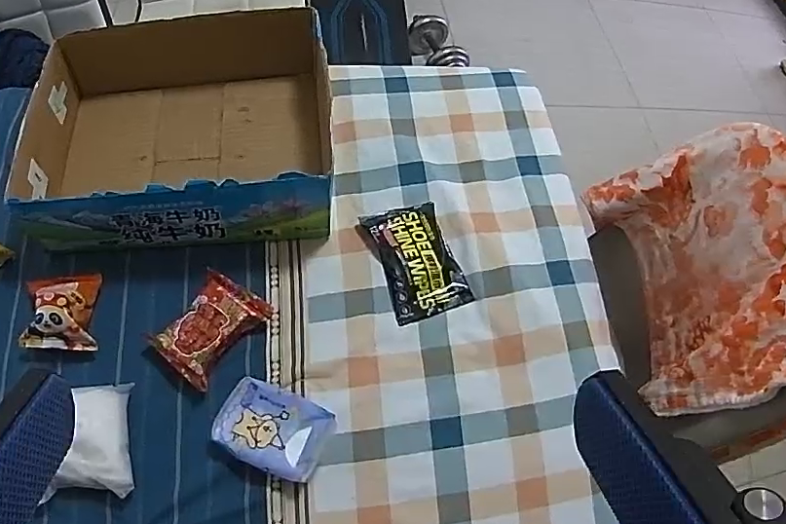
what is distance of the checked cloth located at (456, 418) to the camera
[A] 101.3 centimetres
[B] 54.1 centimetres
B
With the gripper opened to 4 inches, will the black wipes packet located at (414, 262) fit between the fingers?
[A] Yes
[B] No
A
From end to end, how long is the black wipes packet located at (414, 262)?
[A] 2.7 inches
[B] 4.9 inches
B
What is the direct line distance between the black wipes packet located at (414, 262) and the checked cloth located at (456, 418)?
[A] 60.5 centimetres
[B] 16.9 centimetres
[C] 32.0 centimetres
B
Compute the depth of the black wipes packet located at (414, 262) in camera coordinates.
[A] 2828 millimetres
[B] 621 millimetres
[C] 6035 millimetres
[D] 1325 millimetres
B
